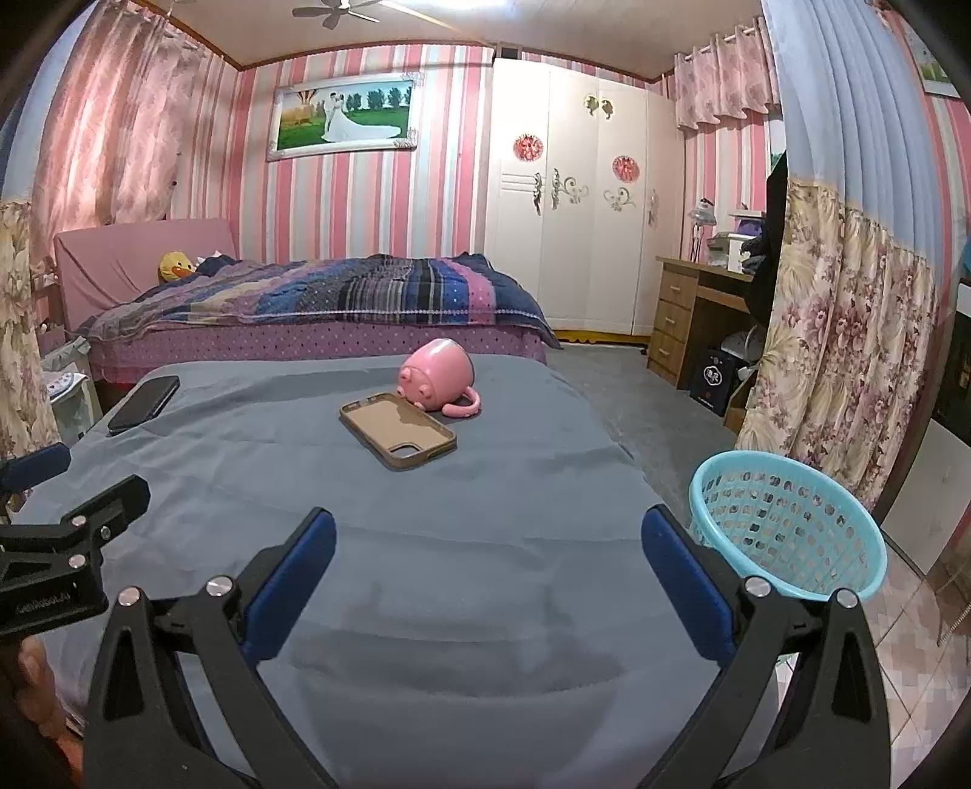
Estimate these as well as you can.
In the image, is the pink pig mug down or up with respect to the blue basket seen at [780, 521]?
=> up
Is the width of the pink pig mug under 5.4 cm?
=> no
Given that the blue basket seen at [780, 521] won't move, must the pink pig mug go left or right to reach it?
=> right
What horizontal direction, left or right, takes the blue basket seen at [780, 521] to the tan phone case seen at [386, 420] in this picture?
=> left
